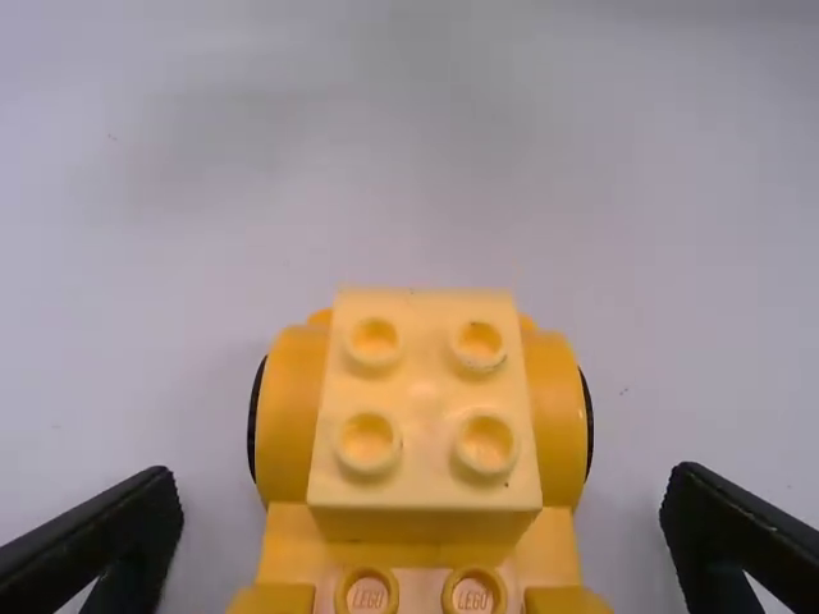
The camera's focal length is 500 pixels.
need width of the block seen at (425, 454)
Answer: 3.1 cm.
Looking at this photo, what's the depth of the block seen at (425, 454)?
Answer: 7.0 cm.
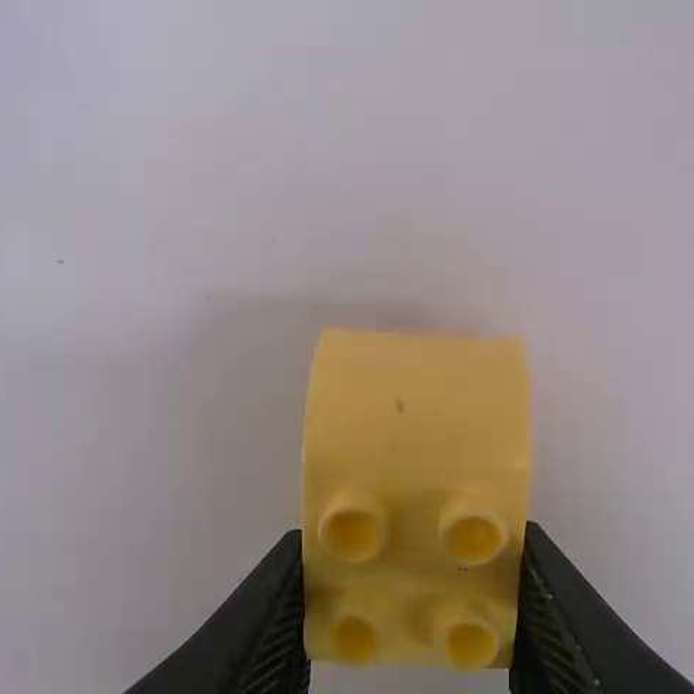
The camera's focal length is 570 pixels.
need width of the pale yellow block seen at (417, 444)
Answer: 3.2 cm.
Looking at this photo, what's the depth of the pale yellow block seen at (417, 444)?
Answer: 8.0 cm.
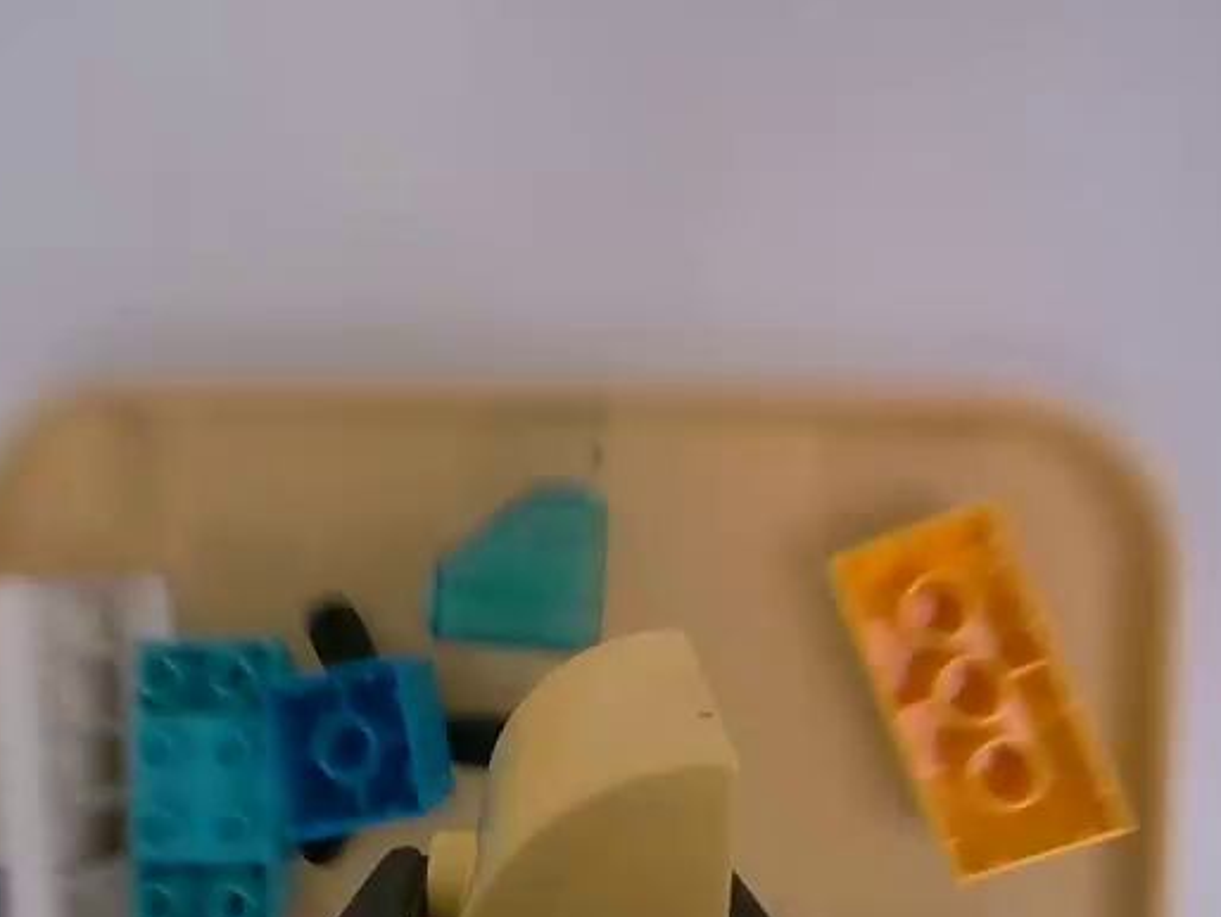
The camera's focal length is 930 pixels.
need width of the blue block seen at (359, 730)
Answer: 3.5 cm.
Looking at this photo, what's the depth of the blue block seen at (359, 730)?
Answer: 19.2 cm.
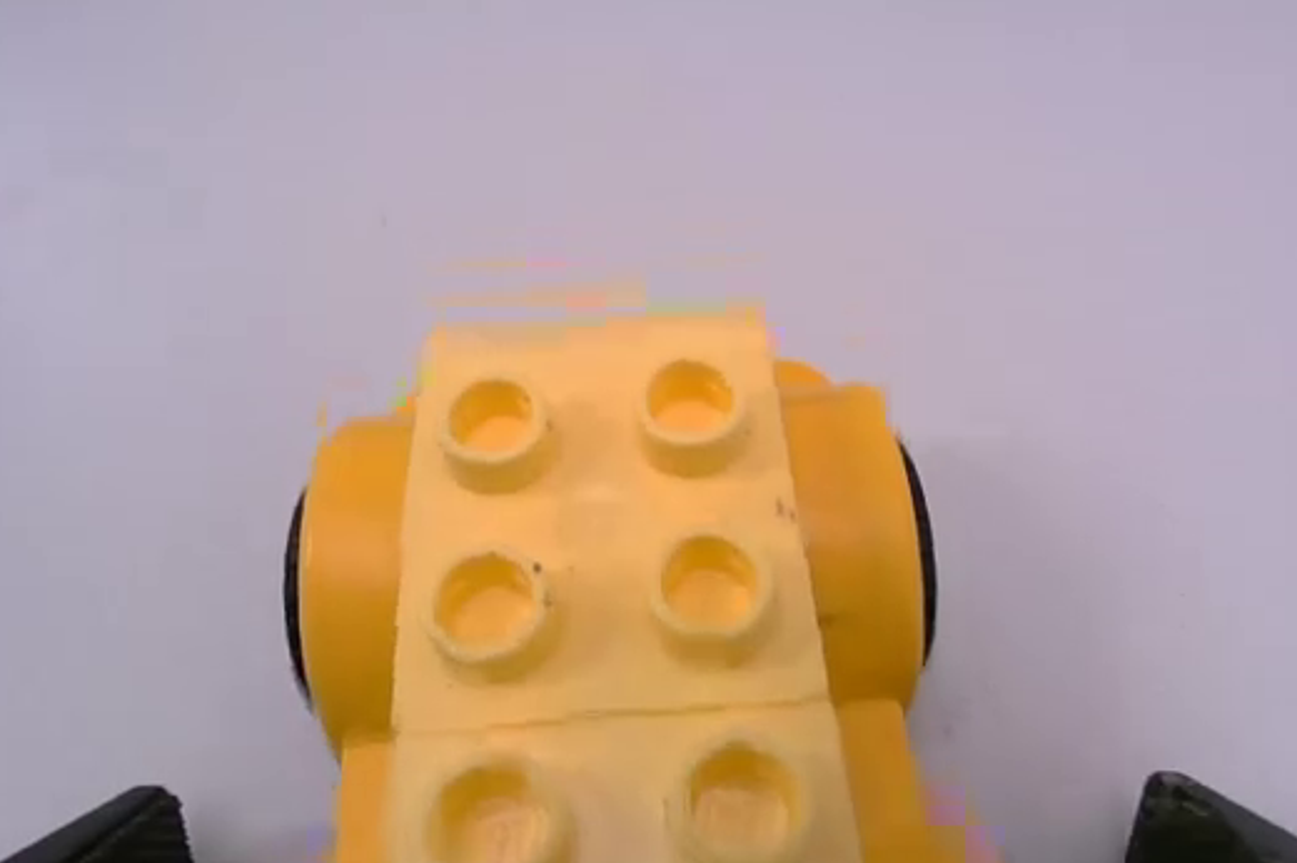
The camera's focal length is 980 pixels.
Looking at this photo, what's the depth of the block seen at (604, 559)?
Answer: 7.6 cm.
